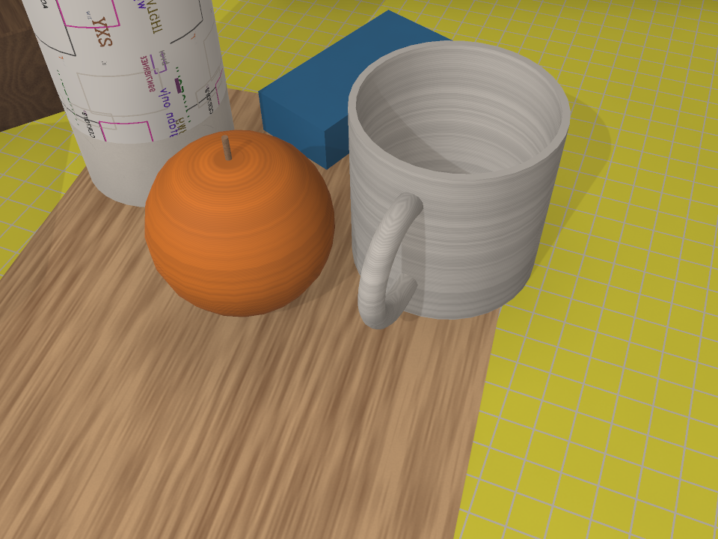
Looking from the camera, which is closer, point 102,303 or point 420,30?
point 102,303

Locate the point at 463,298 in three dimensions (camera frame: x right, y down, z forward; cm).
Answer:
(4.3, 1.2, 31.0)

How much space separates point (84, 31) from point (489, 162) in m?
0.18

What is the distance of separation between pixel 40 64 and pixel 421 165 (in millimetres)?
205

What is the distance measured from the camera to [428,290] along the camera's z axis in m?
0.31

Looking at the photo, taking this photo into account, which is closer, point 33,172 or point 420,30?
point 33,172

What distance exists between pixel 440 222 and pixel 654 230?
13.2 centimetres

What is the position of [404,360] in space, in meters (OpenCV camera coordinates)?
(0.018, 0.037, 0.308)

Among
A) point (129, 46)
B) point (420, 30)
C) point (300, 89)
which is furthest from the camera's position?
point (420, 30)

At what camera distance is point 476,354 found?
1.015 ft

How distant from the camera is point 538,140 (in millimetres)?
315

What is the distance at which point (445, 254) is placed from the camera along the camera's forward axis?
11.38 inches

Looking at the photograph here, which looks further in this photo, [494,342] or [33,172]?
[33,172]

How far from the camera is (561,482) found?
274mm

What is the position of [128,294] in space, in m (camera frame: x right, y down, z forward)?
(-0.101, 0.011, 0.332)

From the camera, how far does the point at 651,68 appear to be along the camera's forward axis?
17.06 inches

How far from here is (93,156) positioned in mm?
351

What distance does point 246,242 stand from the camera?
0.27 m

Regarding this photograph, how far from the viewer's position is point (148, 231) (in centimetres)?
29.1

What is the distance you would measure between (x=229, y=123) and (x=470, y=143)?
0.12 m

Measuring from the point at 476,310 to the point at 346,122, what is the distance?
0.389 ft

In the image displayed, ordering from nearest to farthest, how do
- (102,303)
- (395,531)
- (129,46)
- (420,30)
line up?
(395,531) < (129,46) < (102,303) < (420,30)

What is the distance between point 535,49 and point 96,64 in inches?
10.17
